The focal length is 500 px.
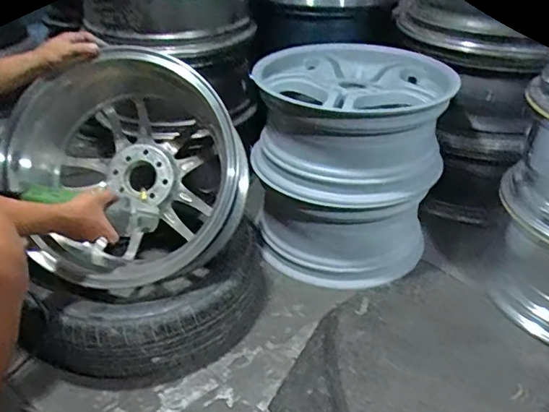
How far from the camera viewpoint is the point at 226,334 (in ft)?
3.35

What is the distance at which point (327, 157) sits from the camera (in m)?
1.15

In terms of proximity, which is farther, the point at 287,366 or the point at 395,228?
the point at 395,228

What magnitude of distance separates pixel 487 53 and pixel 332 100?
538 mm

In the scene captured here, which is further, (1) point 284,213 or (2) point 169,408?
(1) point 284,213

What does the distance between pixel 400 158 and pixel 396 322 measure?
365 millimetres

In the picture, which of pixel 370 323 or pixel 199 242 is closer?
pixel 199 242

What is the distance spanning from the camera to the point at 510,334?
106.8 cm

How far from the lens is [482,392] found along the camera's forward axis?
93.7cm

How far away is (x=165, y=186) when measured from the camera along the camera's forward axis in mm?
1122

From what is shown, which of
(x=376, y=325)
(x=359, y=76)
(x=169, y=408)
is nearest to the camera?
(x=169, y=408)

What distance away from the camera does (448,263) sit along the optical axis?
1287mm

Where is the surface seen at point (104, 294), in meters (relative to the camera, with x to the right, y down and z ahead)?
(-0.349, 0.181, 1.030)

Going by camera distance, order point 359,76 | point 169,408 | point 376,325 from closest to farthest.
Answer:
point 169,408 < point 376,325 < point 359,76

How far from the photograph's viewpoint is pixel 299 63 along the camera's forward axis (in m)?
1.27

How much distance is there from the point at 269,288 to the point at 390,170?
1.289 feet

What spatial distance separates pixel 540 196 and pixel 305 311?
55.4 centimetres

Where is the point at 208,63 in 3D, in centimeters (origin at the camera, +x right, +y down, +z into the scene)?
(-17.5, -37.7, 133.3)

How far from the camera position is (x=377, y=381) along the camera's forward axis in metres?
0.96

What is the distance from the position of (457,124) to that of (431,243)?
329mm

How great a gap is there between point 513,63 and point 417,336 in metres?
0.72

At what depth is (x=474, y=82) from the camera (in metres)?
1.25

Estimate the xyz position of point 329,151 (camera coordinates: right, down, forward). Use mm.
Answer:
(124, -124, 1142)
